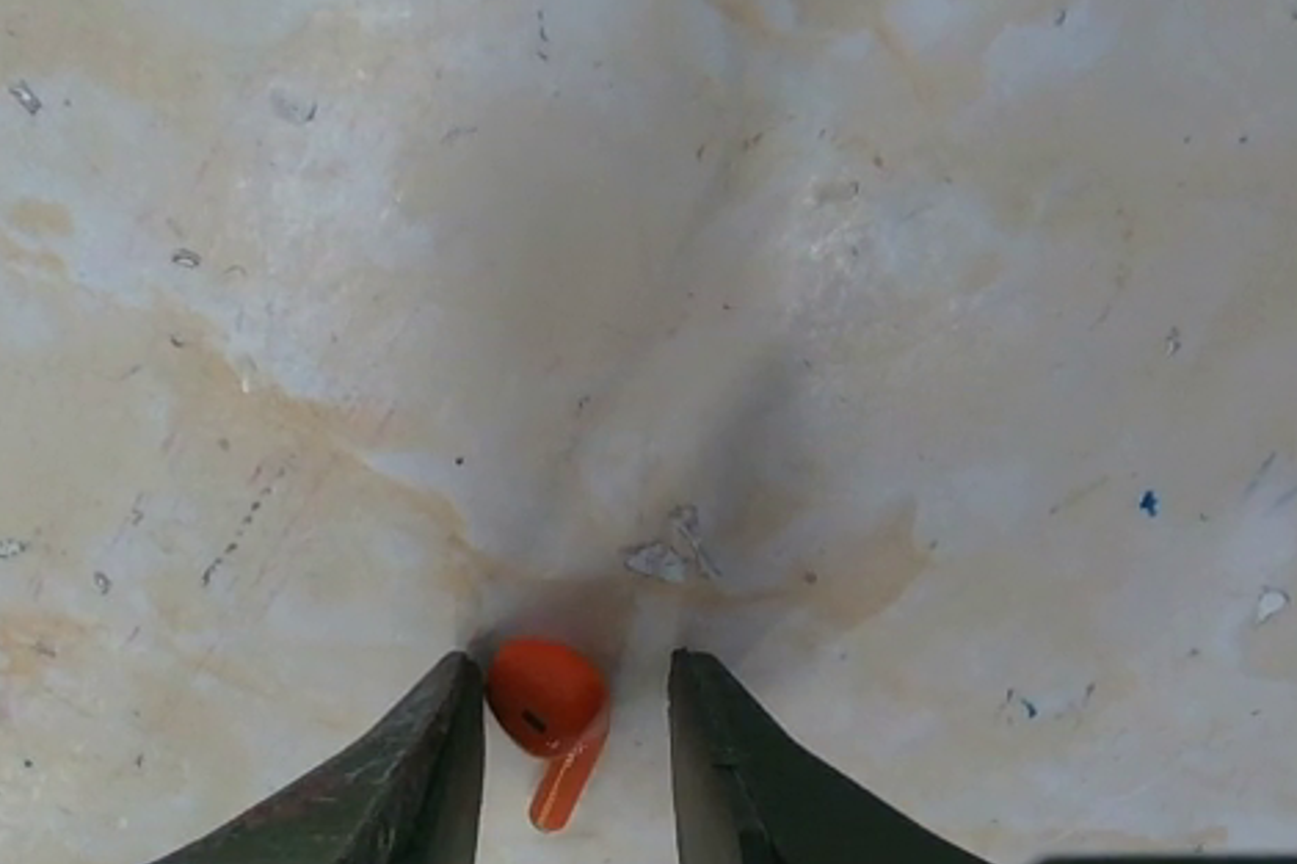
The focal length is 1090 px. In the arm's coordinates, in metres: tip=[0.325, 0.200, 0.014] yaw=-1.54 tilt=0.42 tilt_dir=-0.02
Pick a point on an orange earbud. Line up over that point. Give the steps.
Orange earbud: at (545, 691)
Spot straight below the gripper: (582, 669)
Error right in the picture ≈ -0.005 m
Error up in the picture ≈ -0.003 m
Picture right, in the arm's axes = (cos(yaw), sin(yaw)) = (cos(-1.54), sin(-1.54)) = (0.031, -1.000)
Picture up, in the arm's axes = (-sin(yaw), cos(yaw)) = (1.000, 0.031)
Move = error right * picture right + error up * picture up = -0.005 * (0.031, -1.000) + (-0.003) * (1.000, 0.031) = (-0.003, 0.005) m
Goal = tip + move = (0.325, 0.200) + (-0.003, 0.005) = (0.322, 0.205) m
Distance to move = sqrt((-0.003)^2 + 0.005^2) = 0.006 m
Lined up already (within 0.02 m)? 0.006 < 0.02, so yes
